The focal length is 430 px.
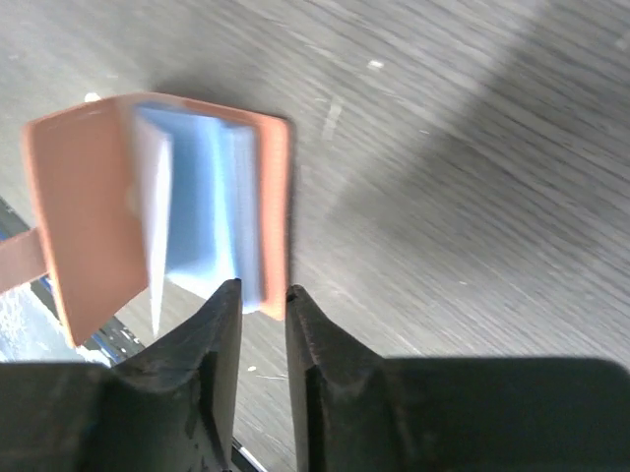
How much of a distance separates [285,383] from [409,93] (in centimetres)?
17.8

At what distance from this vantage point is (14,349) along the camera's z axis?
615mm

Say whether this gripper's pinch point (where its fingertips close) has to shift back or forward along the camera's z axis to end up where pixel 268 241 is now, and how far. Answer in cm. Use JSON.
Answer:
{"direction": "forward", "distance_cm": 4.8}

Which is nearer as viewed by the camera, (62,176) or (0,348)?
(62,176)

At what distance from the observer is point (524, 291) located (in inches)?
5.80

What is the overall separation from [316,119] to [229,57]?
0.147 ft

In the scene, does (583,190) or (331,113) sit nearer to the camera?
(583,190)

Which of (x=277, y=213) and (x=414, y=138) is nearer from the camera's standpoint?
(x=414, y=138)

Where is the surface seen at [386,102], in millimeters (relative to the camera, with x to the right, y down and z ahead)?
(23, -44, 143)

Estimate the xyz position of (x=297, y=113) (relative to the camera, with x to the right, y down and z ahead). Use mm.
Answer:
(-7, -47, 162)

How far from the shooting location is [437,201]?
149mm

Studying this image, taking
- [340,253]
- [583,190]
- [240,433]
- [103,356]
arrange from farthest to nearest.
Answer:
1. [103,356]
2. [240,433]
3. [340,253]
4. [583,190]

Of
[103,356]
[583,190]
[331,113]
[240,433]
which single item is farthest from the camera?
[103,356]

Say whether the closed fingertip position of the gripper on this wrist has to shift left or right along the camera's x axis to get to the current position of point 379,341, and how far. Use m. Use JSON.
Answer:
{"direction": "right", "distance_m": 0.047}

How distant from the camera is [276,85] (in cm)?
16.2

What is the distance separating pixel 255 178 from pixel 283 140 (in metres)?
0.021

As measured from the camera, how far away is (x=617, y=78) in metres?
0.111

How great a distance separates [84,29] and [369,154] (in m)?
0.166

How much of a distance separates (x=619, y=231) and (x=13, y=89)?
34.1 centimetres

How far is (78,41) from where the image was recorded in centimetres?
21.3

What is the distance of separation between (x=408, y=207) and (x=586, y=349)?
0.072 meters

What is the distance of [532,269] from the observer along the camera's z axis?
14.2 cm

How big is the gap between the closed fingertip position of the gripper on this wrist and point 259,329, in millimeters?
98

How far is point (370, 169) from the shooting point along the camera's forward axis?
157 millimetres

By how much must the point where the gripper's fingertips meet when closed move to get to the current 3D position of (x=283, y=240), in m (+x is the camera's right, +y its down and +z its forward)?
(0.005, -0.018, 0.042)

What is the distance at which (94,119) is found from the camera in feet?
0.580

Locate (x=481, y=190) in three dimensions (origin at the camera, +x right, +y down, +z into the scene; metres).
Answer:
(0.052, -0.014, 0.140)
